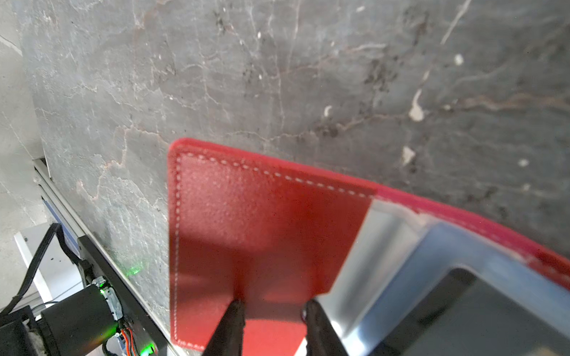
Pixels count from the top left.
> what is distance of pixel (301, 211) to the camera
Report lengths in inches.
Approximately 3.0 inches
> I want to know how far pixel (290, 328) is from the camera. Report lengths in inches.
Approximately 4.0 inches
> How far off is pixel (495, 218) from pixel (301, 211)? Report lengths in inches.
Approximately 2.1 inches
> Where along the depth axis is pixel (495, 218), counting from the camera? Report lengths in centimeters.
Approximately 6.9 centimeters
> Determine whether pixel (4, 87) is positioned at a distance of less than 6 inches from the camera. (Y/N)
N
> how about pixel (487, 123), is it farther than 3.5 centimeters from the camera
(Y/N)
Y
